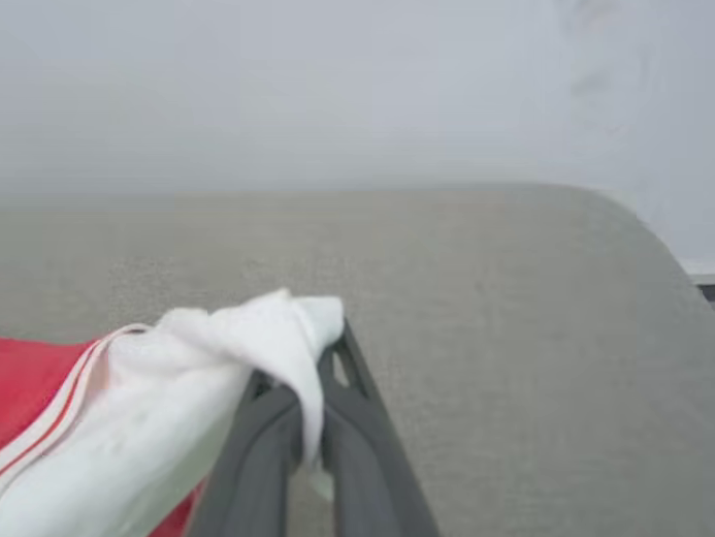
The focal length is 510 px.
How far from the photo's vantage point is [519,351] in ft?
1.096

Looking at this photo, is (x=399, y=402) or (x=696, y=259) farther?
(x=696, y=259)

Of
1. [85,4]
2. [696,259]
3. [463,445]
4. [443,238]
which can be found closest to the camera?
[463,445]

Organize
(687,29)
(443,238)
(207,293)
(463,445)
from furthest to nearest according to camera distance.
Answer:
(687,29) > (443,238) > (207,293) > (463,445)

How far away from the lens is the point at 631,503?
0.269m

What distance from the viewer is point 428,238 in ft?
1.359

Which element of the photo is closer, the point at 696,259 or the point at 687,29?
the point at 687,29

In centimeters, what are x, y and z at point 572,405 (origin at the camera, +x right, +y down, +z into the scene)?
(12.7, 8.2, 30.8)

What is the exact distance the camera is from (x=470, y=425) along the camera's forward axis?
0.961 ft

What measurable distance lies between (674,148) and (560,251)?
0.348 m

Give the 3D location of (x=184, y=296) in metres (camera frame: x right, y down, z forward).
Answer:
(-0.125, 0.020, 0.351)

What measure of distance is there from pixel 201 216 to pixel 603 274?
1.073ft

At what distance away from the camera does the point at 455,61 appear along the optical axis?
0.561m

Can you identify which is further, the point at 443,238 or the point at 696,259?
the point at 696,259

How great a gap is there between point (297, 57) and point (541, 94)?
274 mm

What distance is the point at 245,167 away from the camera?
63.1cm

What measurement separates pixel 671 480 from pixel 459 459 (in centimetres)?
11.4

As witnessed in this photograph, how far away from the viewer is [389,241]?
0.408 meters

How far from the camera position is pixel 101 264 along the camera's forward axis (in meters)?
0.378

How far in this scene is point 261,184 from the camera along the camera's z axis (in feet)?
2.128

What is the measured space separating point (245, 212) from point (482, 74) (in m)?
0.314

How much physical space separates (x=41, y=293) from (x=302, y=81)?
1.165 feet

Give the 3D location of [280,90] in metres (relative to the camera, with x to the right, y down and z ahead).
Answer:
(-0.088, -0.201, 0.569)
